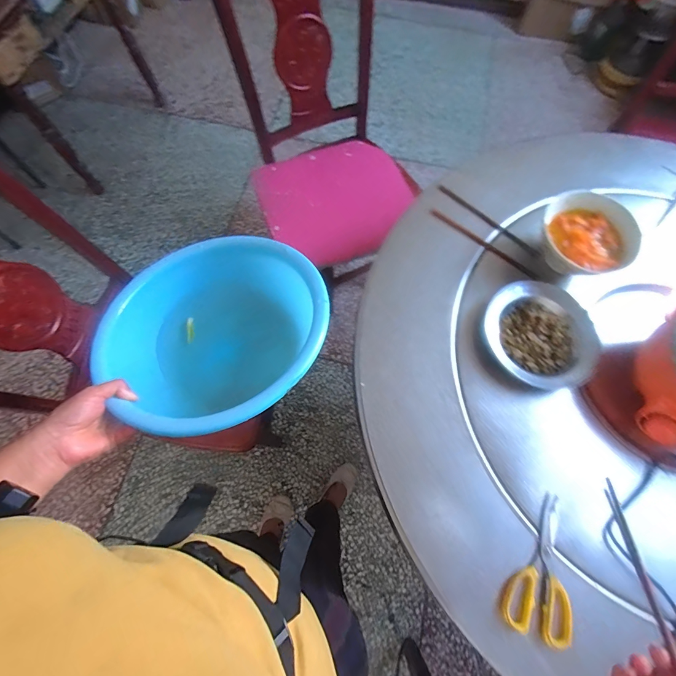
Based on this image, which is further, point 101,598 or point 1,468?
point 1,468

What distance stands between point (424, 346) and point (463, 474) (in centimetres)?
21.6

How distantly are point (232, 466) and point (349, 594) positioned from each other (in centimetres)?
55.3

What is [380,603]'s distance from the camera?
1.096 m

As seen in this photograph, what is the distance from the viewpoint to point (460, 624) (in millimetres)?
493

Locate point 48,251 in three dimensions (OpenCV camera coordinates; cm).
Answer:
(-121.0, -36.1, 146.7)

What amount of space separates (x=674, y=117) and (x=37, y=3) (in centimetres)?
233.5

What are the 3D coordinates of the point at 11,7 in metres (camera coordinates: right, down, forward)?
(-0.919, -0.929, 0.986)

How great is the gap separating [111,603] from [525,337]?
642mm

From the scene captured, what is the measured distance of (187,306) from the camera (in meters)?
0.545

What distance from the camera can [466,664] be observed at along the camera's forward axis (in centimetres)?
105.1

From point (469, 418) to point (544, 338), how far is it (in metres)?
0.200

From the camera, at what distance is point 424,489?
0.546 metres

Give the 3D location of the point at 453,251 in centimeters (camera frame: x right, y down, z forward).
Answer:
(22.5, -16.8, 68.1)

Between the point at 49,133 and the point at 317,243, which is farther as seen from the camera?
the point at 49,133

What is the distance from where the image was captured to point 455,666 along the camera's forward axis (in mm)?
1048

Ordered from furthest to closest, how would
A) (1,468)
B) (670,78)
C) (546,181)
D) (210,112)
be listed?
(210,112) → (670,78) → (546,181) → (1,468)

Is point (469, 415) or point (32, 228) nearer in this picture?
point (469, 415)

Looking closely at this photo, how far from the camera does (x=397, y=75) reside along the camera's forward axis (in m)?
1.785

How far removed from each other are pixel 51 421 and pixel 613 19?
269.1cm

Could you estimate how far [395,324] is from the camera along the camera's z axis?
631mm

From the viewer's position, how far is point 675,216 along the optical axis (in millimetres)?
729

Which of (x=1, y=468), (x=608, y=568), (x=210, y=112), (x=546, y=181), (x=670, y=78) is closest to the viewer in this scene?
(x=1, y=468)
